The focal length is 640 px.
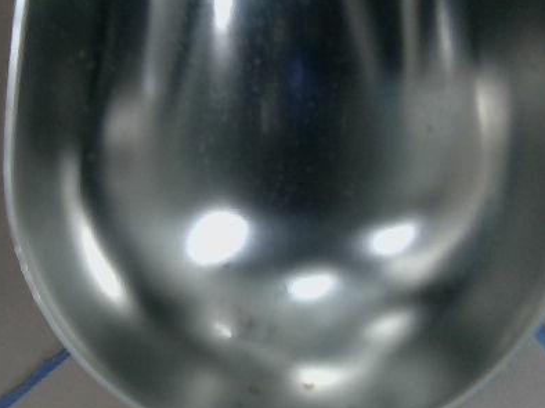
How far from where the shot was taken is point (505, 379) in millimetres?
459

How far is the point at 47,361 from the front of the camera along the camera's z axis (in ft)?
1.340

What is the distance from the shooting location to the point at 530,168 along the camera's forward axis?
17.7cm

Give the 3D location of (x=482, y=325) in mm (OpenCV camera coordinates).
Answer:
(56, 33, 175)

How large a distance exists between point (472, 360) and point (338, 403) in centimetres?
4.0

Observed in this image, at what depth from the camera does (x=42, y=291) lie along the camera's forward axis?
0.565 ft

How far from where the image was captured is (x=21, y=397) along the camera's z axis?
0.416m

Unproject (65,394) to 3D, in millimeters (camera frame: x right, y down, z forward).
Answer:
(-140, 129, 420)

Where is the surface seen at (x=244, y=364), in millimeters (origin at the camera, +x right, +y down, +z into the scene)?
(-7, 41, 163)

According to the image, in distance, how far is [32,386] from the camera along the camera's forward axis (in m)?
0.414

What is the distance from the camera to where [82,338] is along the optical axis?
16.7 cm

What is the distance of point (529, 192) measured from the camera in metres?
0.176

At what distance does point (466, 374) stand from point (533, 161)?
0.195 ft

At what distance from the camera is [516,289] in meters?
0.172
